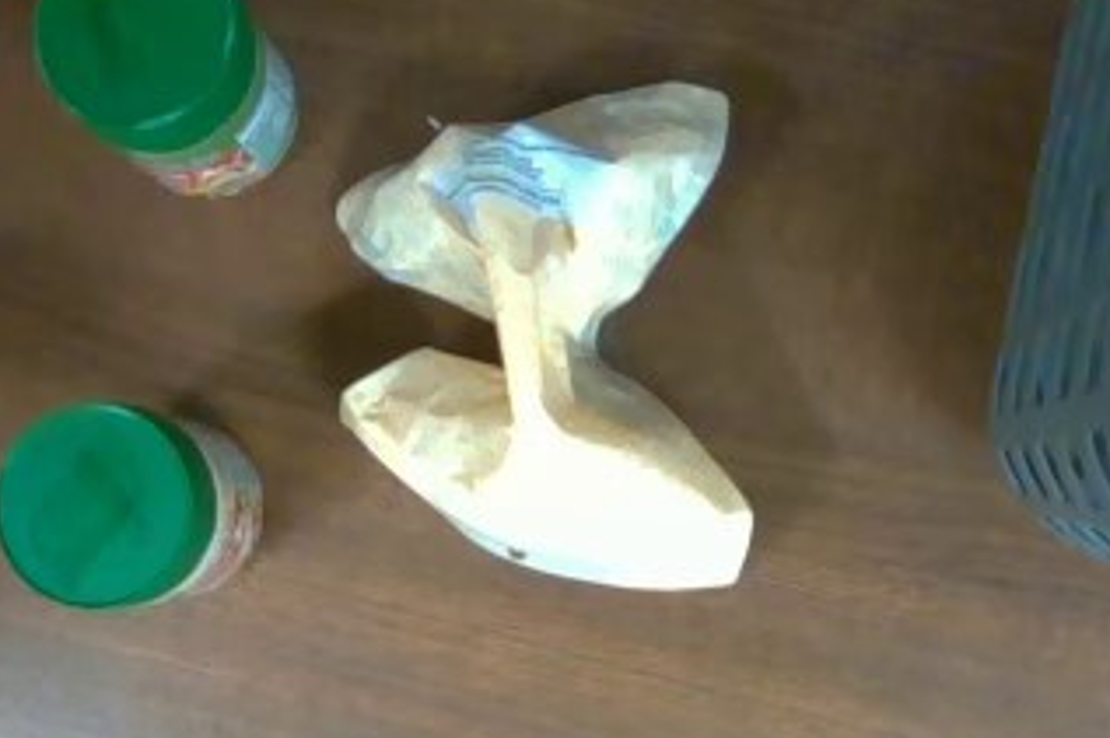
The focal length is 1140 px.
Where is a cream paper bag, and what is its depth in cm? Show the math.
Pixel: (526, 222)
Edges: (526, 125), (553, 571)
Span in the image = sqrt((553 - 526)^2 + (571 - 125)^2) = 447 px
Real span ≈ 15.0 cm
Distance = focal length * real span / span in the image = 1140 * 15.0 / 447 = 38.3 cm
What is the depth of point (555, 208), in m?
0.369
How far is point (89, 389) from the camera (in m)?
0.442
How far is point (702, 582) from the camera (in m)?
0.400
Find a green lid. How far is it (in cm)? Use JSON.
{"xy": [145, 15], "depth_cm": 35.3}
